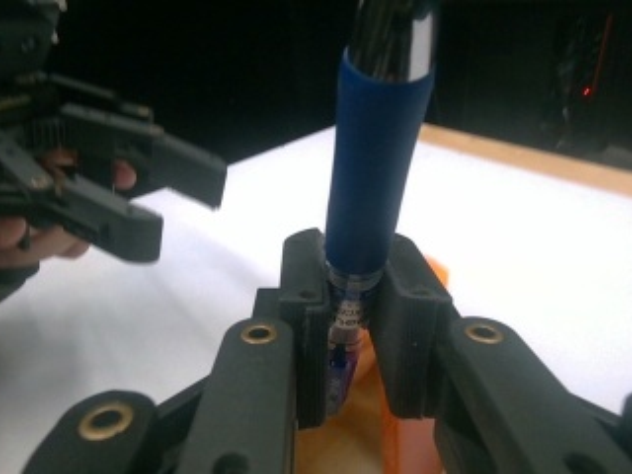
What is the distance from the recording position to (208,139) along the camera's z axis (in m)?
1.124

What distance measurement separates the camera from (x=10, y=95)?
0.609 ft

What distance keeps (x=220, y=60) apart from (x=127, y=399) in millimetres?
1145

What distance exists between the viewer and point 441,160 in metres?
0.496

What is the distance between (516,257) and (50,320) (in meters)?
0.355

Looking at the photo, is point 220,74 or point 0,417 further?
point 220,74

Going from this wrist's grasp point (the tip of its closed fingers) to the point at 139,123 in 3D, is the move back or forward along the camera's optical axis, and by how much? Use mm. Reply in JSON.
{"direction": "forward", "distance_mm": 100}

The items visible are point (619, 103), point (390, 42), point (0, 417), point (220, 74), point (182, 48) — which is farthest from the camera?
point (619, 103)

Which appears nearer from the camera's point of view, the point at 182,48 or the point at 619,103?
the point at 182,48

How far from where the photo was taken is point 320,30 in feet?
4.082

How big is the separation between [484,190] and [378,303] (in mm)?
374

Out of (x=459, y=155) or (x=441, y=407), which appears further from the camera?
(x=459, y=155)

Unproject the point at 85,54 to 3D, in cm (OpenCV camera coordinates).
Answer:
(-48.8, -38.8, 88.4)

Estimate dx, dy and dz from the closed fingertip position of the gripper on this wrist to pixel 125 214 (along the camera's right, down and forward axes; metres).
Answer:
(-0.074, -0.017, 0.040)

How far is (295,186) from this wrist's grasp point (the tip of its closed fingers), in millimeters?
366

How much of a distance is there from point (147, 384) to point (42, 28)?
19.8cm

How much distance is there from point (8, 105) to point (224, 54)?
0.988 meters

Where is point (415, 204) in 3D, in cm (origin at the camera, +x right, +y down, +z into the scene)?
(9.5, -3.1, 41.7)

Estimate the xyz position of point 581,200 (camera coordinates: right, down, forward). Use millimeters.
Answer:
(240, -33, 396)

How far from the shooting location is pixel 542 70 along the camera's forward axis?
138.5 centimetres

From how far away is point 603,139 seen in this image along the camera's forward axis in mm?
1869

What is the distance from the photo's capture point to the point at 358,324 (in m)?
0.095

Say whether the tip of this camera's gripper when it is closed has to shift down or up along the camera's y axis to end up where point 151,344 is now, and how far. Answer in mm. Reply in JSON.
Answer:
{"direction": "down", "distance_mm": 64}

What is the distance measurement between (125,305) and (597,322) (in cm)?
32.3

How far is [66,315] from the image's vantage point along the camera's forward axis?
0.313m

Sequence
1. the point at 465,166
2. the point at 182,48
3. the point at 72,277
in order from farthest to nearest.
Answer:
the point at 182,48 → the point at 465,166 → the point at 72,277

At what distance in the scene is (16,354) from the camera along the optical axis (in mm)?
283
